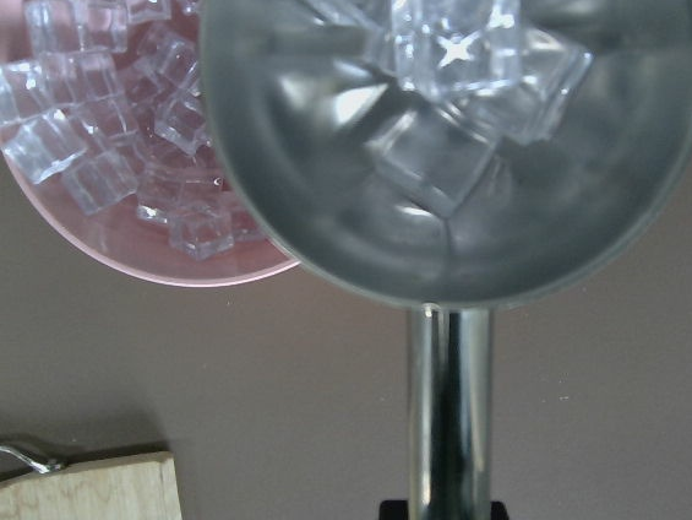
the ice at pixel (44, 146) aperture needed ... 2.8 centimeters
